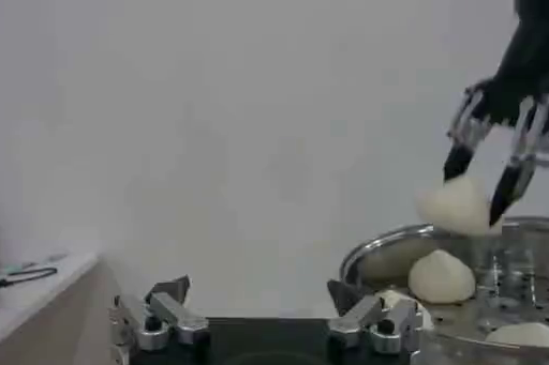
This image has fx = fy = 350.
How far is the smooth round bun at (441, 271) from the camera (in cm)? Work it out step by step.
Actual span ≈ 6.4 cm
Endpoints: (441, 251), (441, 303)
Apparent span = 303 - 251 = 52 px
Distance = focal length * actual span / apparent span = 350 * 6.4 / 52 = 43.1 cm
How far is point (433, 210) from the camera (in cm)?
34.1
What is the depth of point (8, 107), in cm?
75.3
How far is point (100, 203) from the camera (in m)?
0.772
